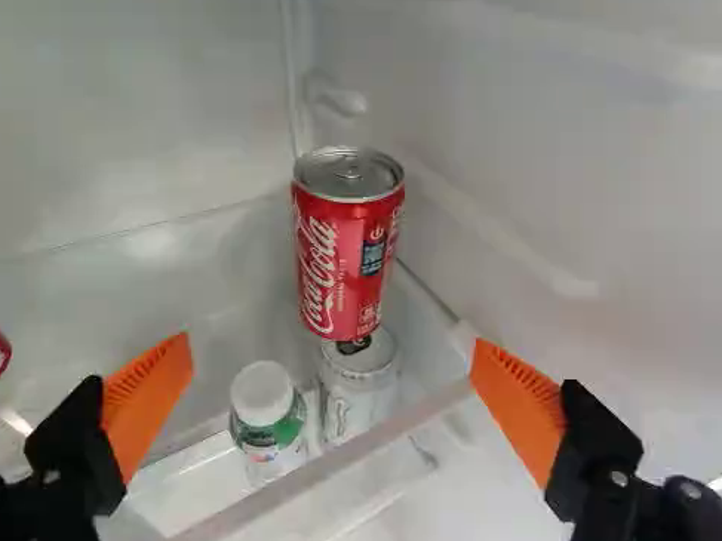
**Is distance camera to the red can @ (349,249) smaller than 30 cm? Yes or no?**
yes

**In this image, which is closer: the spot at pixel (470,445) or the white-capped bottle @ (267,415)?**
the white-capped bottle @ (267,415)

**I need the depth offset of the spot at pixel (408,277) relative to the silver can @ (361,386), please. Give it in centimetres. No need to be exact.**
approx. 4 cm

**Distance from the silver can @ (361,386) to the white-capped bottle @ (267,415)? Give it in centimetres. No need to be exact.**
approx. 6 cm

